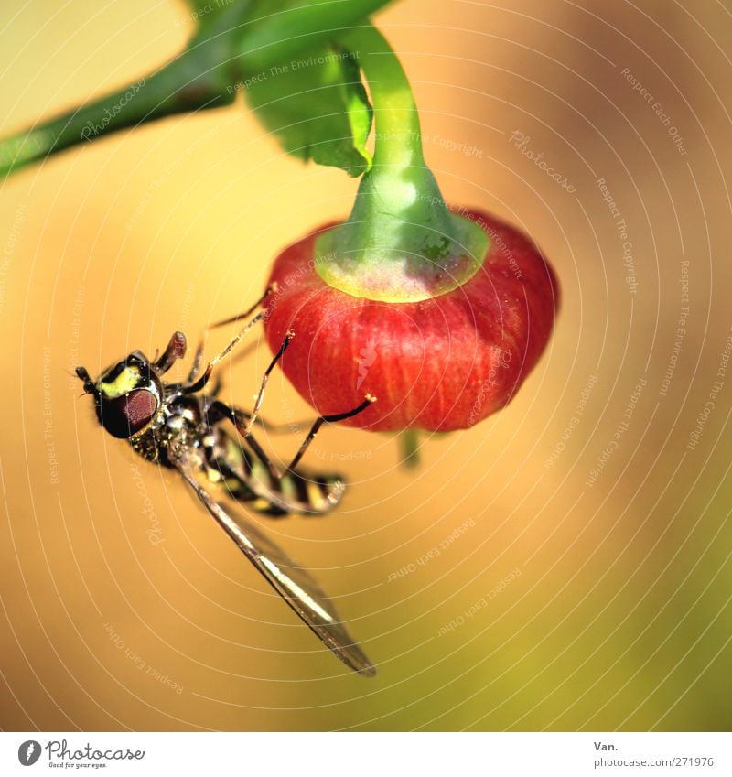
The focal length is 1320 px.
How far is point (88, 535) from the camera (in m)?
0.038
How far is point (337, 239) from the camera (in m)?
0.031
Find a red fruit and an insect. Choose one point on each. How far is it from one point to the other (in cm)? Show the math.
Red fruit: at (415, 338), depth: about 2.9 cm
Insect: at (227, 462), depth: about 3.4 cm
Difference in the image plane: about 0.6 cm
Depth difference = 3.4 - 2.9 = 0.5 cm
Straight-line distance = sqrt(difference in the image plane^2 + depth difference^2) = sqrt(0.6^2 + 0.5^2) = 0.8 cm
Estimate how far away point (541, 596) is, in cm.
3.9
